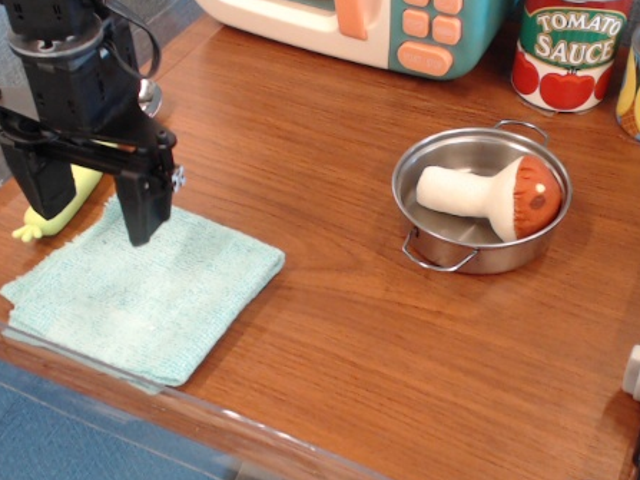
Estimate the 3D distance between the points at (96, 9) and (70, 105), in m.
0.05
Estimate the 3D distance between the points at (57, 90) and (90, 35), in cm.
3.0
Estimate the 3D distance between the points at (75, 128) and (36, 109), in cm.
2.9
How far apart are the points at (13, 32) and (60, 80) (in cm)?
2.8
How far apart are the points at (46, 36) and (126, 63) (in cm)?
4.8
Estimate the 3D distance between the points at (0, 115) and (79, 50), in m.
0.08
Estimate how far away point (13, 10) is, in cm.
36.3
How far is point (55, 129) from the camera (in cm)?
40.6
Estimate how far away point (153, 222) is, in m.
0.45
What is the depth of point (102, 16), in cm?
39.7
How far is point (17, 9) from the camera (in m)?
0.36
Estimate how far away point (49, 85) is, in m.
0.39
